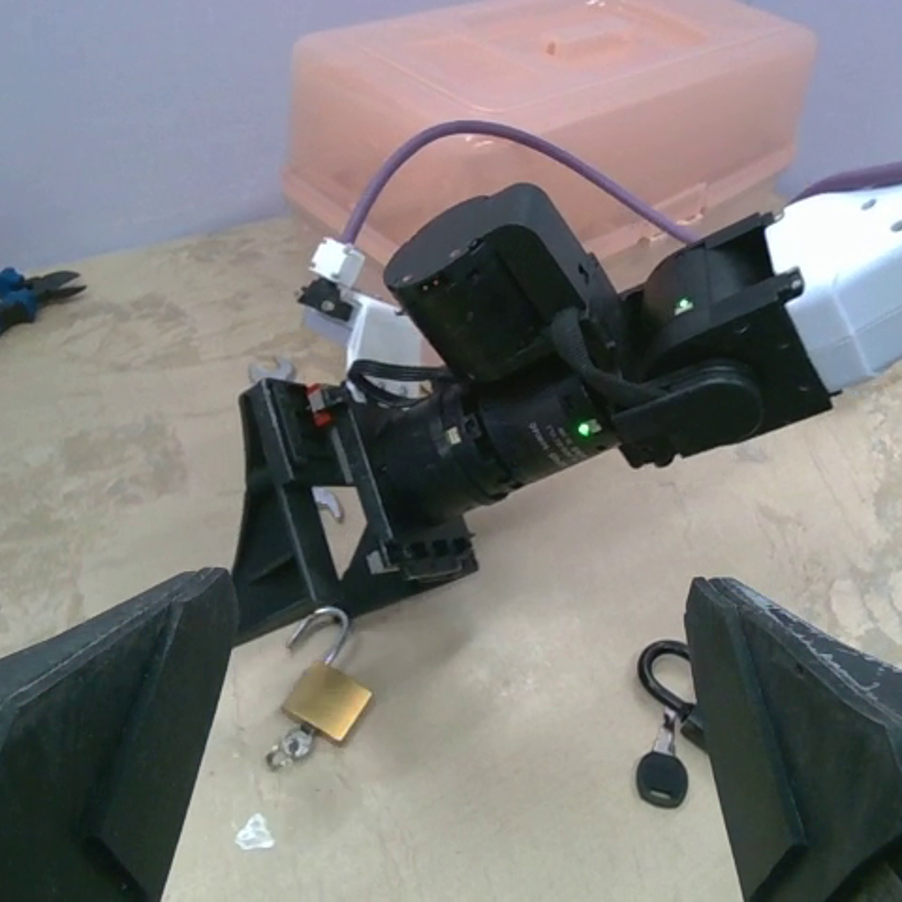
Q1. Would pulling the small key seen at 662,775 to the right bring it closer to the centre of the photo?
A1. No

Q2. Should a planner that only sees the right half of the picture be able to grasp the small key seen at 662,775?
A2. Yes

